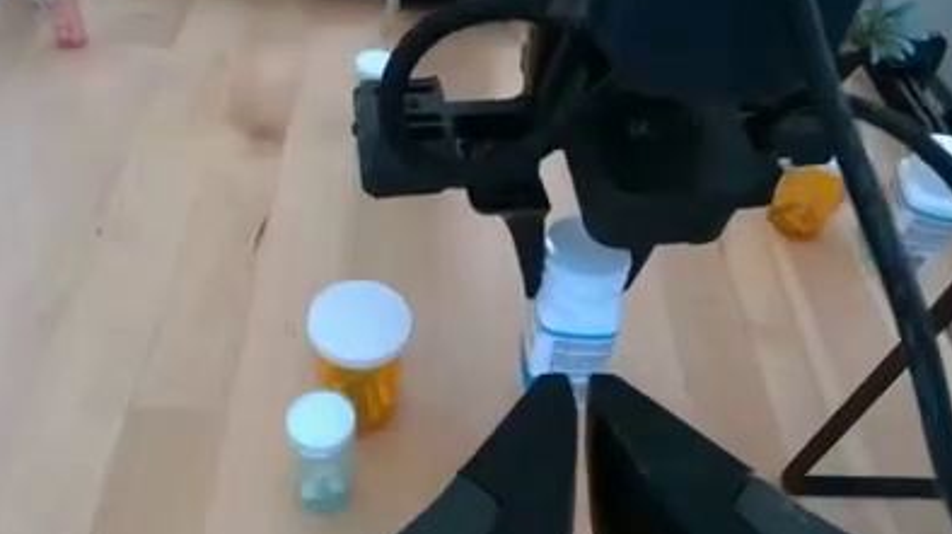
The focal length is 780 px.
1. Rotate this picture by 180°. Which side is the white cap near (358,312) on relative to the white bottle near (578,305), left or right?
Right.
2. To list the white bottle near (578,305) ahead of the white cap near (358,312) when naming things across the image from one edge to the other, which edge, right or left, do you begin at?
Right.
